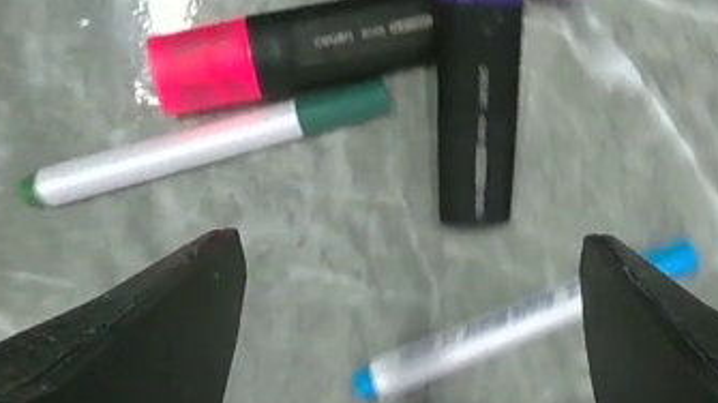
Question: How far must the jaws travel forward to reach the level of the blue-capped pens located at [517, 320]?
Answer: About 55 mm.

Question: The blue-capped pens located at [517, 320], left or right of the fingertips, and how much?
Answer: Right by 32 mm.

